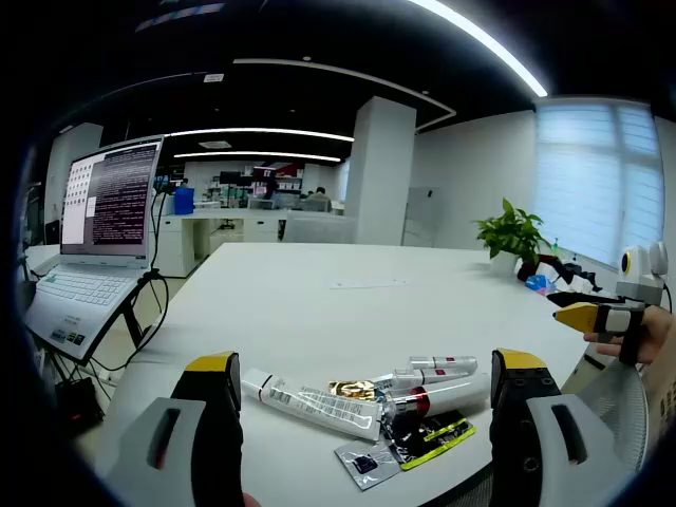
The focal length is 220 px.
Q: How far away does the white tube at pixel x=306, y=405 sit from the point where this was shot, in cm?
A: 22.2
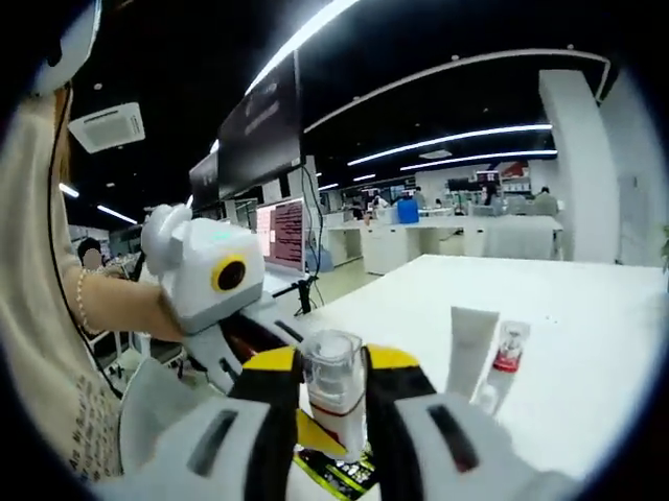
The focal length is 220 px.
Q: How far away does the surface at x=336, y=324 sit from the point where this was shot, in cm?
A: 59.4
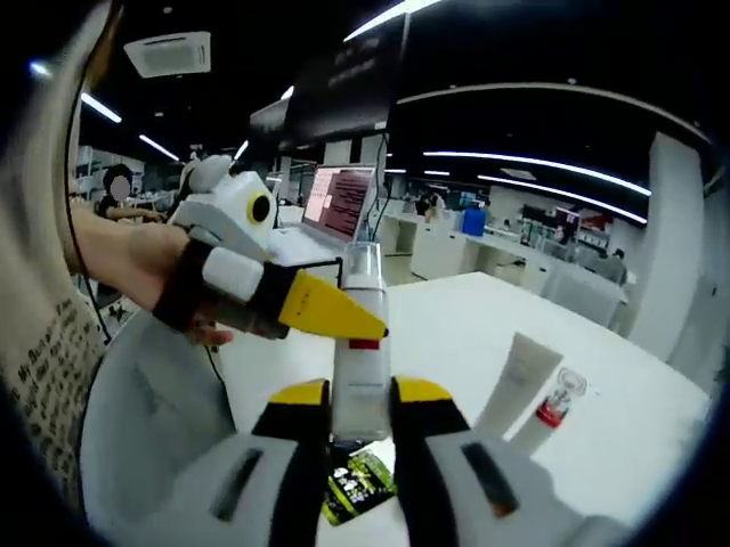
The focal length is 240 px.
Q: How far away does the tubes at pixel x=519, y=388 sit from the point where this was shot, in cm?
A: 18.6
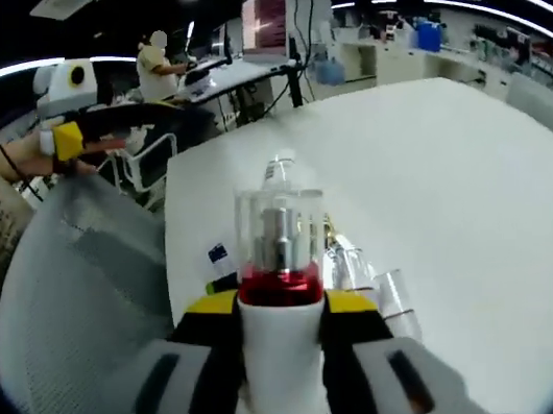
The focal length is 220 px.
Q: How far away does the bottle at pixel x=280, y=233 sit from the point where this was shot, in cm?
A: 8.7
